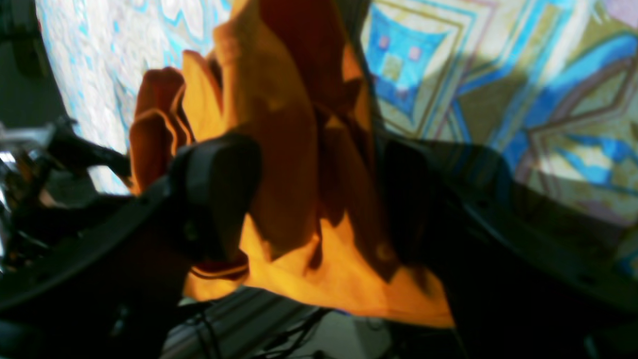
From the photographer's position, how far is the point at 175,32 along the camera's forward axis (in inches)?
7.54

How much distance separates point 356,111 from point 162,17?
178 mm

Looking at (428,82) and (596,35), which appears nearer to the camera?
(596,35)

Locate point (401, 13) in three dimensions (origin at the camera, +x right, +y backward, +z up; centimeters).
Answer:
(2.6, -9.3, 5.2)

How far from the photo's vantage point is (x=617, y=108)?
0.067 meters

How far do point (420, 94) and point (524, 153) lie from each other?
0.035 m

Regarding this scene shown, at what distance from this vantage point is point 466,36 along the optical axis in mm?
82

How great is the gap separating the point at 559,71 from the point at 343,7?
0.070m

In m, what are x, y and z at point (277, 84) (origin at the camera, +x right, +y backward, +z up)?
(-0.014, -0.098, 0.032)

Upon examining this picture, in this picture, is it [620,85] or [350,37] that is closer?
[620,85]

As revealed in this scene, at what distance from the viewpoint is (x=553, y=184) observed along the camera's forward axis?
0.080m

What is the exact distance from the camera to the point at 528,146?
0.267 feet

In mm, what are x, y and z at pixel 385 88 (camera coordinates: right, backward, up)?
(24, -104, 32)

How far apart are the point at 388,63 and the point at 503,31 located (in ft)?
0.113

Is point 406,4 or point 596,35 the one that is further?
point 406,4

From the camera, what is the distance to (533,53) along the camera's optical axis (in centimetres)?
7.4

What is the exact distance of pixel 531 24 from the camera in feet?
0.237

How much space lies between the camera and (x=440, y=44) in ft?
0.287

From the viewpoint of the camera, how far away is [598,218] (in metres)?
0.076

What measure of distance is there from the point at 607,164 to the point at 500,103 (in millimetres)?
28
